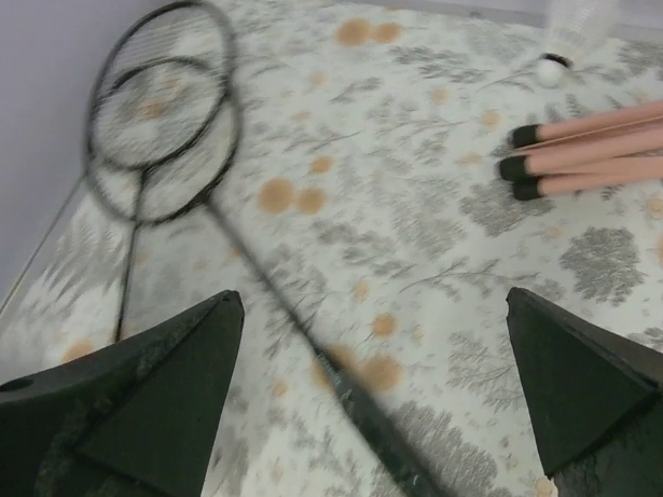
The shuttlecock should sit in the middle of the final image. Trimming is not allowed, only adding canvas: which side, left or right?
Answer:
right
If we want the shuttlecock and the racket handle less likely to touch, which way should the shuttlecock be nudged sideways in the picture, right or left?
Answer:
right
